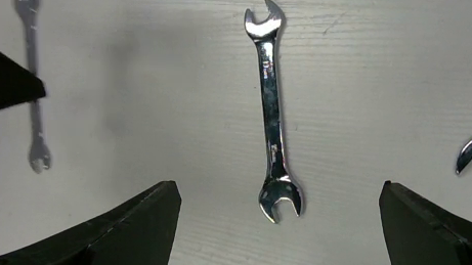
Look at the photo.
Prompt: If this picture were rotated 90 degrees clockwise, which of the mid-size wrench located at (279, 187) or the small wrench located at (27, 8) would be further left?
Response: the mid-size wrench

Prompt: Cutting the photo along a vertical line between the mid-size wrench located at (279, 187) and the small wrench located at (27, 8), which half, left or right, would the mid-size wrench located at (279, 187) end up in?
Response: right

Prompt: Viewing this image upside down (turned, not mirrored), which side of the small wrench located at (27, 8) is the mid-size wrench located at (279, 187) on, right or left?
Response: left

